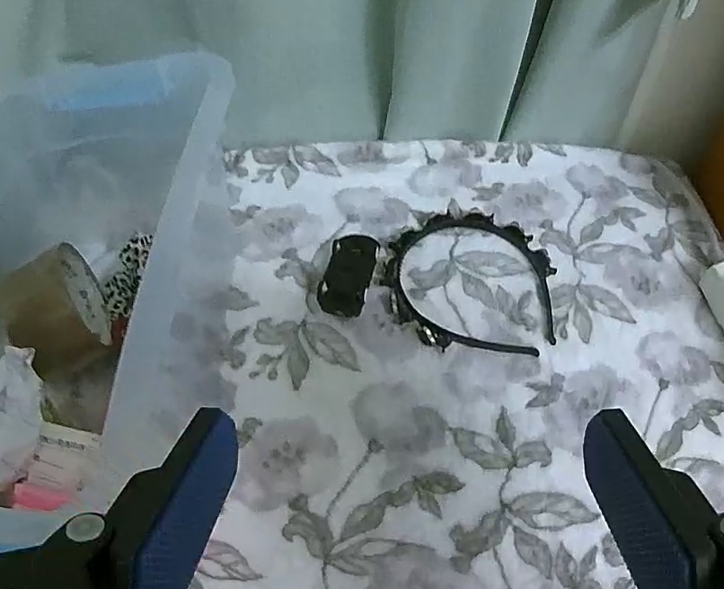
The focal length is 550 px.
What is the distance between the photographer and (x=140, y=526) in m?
0.08

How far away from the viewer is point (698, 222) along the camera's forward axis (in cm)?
45.5

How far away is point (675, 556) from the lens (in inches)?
2.67

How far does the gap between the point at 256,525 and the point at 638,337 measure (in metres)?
0.30

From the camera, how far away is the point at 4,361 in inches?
10.43

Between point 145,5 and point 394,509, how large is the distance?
1.325ft

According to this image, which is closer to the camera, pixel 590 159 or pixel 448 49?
pixel 448 49

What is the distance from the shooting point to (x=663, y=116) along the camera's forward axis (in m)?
0.48

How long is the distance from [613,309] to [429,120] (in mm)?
229

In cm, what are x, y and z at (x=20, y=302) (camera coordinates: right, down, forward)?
(-23.0, 0.8, 31.9)

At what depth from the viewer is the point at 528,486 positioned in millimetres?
324

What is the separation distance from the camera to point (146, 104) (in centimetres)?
35.4

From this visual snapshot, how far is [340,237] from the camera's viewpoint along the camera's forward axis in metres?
0.43

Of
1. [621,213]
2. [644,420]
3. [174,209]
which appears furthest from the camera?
[621,213]

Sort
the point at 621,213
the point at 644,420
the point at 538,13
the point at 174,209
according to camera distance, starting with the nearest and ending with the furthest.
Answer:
the point at 174,209
the point at 644,420
the point at 538,13
the point at 621,213

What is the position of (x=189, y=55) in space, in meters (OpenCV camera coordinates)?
(-0.119, -0.159, 0.335)

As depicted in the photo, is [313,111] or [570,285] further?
[313,111]

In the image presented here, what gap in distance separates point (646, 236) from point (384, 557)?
0.35 meters

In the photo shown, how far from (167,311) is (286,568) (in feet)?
0.58

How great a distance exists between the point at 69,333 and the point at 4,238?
0.12m

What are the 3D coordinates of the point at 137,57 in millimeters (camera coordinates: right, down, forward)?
(-195, -198, 412)

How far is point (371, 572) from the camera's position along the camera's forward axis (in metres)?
0.30

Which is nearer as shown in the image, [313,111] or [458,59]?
[458,59]
